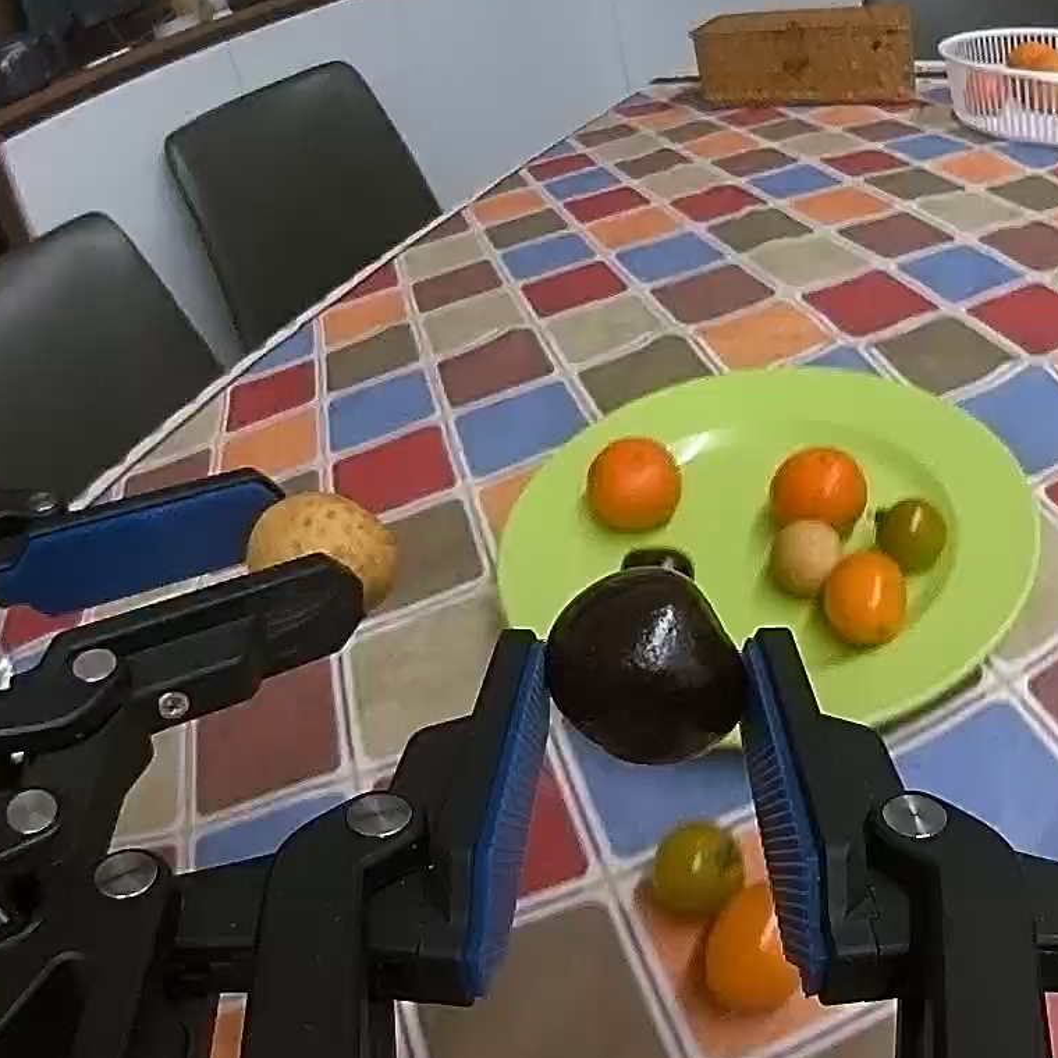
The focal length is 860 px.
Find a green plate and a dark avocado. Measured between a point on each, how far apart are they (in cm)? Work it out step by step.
Green plate: at (727, 426), depth: about 41.2 cm
Dark avocado: at (642, 666), depth: about 11.0 cm
Offset in the image plane: about 5.0 cm
Depth offset = 41.2 - 11.0 = 30.2 cm
Straight-line distance = sqrt(offset in the image plane^2 + depth offset^2) = sqrt(5.0^2 + 30.2^2) = 30.6 cm
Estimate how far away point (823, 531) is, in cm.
31.9
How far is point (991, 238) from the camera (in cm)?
56.8
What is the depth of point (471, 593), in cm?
36.2
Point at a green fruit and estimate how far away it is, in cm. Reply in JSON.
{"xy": [696, 866], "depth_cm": 22.0}
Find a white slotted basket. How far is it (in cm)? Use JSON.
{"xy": [1005, 100], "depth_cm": 75.3}
